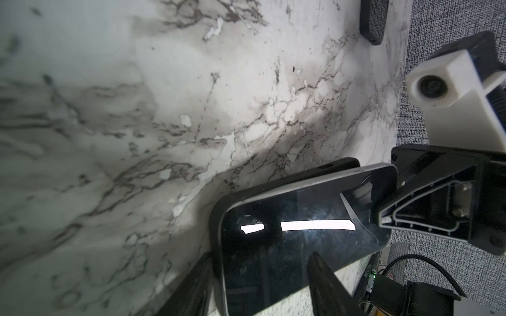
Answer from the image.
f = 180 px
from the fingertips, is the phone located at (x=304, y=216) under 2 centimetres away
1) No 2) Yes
1
